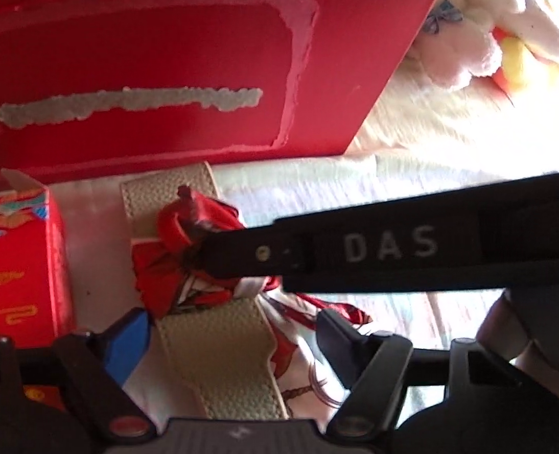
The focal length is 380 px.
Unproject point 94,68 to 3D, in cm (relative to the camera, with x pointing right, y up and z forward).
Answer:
(-6.8, 6.0, 12.1)

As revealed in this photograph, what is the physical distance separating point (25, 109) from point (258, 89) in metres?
0.102

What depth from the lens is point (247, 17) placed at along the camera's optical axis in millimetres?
121

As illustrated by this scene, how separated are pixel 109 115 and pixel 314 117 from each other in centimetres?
10.0

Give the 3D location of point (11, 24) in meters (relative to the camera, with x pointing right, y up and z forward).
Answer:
(-0.087, 0.068, 0.089)

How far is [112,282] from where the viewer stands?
0.560 feet

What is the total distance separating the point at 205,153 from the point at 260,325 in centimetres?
9.5

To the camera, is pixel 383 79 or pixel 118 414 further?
pixel 383 79

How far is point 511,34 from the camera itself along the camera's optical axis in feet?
0.802

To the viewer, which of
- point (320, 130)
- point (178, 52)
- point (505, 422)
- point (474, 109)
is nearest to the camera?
point (505, 422)

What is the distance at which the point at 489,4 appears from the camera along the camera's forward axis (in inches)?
9.30

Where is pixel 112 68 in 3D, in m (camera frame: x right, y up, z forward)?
(-0.062, 0.061, 0.125)

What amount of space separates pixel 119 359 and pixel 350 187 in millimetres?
163

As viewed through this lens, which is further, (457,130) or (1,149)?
(457,130)

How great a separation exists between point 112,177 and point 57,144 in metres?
0.041

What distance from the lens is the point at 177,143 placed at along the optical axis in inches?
7.10

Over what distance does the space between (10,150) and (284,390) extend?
176mm

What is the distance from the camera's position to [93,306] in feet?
0.535

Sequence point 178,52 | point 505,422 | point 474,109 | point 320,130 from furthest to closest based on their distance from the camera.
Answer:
1. point 474,109
2. point 320,130
3. point 178,52
4. point 505,422

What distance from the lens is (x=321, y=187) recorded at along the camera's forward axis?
218mm

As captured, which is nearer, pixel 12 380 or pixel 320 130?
pixel 12 380

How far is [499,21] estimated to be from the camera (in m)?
0.239

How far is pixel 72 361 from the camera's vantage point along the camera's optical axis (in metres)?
0.078
